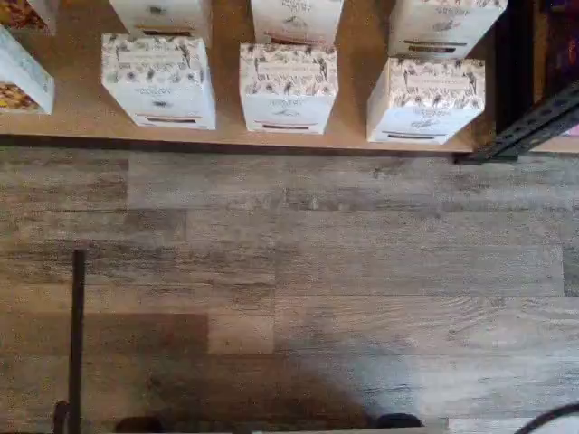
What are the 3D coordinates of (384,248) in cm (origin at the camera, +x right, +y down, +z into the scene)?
(14.6, 3.6, 91.4)

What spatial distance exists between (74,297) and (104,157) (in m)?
0.233

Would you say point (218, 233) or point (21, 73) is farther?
point (218, 233)

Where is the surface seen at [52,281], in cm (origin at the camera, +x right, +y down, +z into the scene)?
(-39.5, 8.8, 88.4)

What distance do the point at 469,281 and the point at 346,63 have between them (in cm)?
41.3

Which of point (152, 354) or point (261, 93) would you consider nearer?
point (261, 93)

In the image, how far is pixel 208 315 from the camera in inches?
34.99

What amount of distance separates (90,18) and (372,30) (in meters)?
0.444

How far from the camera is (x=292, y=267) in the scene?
0.902 meters

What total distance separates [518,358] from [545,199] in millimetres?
272

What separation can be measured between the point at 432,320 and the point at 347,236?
19.7 centimetres

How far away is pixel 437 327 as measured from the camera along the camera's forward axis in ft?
2.968

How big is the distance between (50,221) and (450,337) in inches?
26.91

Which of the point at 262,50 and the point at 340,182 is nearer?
the point at 262,50

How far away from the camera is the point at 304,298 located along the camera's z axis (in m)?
0.898

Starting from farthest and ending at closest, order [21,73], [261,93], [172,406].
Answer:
[172,406] → [21,73] → [261,93]

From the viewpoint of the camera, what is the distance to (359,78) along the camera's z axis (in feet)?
2.854

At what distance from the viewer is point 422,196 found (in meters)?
0.928

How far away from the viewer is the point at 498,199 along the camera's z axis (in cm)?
93.4

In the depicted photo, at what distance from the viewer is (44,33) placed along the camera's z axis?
84.9cm

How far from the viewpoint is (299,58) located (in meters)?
0.676

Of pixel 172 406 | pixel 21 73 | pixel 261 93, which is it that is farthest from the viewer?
pixel 172 406

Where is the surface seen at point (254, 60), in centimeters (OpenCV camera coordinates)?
(-5.3, -20.6, 67.6)
